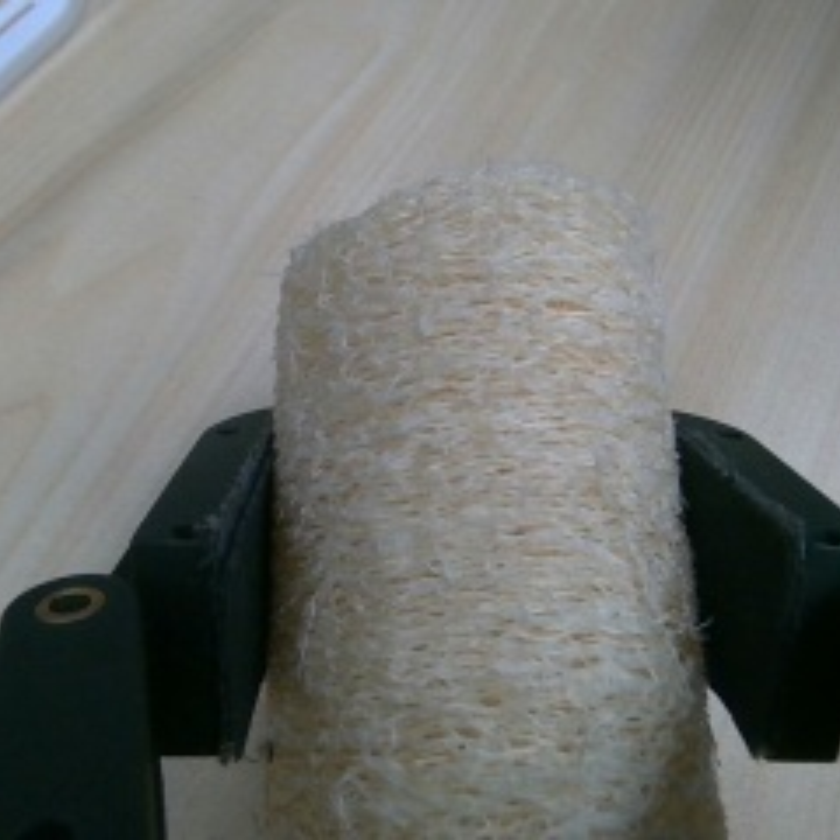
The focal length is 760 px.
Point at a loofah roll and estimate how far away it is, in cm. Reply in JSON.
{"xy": [488, 691], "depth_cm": 5.5}
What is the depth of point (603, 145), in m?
0.172
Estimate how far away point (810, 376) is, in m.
0.149
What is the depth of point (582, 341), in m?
0.066
